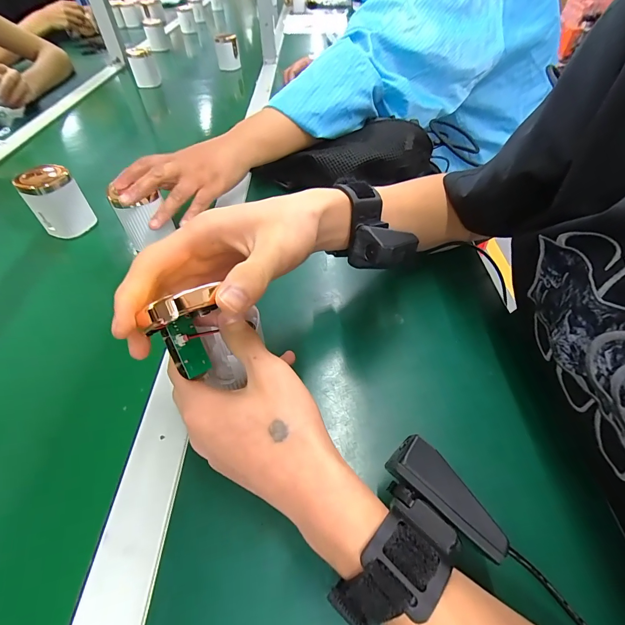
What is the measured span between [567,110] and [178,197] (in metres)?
0.354

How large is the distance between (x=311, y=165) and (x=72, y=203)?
1.011ft

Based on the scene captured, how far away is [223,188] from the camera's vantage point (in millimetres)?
405

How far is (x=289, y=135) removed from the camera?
0.434 metres

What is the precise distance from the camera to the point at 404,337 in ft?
1.065

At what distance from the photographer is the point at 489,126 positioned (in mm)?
659

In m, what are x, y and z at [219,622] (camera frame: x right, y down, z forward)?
(-0.054, 0.182, 0.196)

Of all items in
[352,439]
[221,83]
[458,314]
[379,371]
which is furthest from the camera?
[221,83]

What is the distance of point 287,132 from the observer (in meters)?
0.432

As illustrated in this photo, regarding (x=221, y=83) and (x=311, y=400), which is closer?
(x=311, y=400)

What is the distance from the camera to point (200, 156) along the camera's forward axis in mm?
394

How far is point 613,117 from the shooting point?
0.187 metres

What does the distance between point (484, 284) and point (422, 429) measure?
21.1cm

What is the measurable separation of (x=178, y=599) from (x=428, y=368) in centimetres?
24.3

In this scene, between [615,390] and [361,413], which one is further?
[361,413]

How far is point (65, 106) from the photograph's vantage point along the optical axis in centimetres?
76.6

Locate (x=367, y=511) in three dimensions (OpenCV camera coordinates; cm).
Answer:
(2.8, 10.0, 16.8)

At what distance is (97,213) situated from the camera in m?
0.456

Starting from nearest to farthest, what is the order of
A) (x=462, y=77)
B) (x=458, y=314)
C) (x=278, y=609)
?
1. (x=278, y=609)
2. (x=458, y=314)
3. (x=462, y=77)

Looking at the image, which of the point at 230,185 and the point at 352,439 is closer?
the point at 352,439

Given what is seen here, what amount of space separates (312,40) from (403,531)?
1.513 m

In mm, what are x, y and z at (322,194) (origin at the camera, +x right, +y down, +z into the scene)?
(8, -93, 264)

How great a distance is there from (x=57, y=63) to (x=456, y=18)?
957 mm
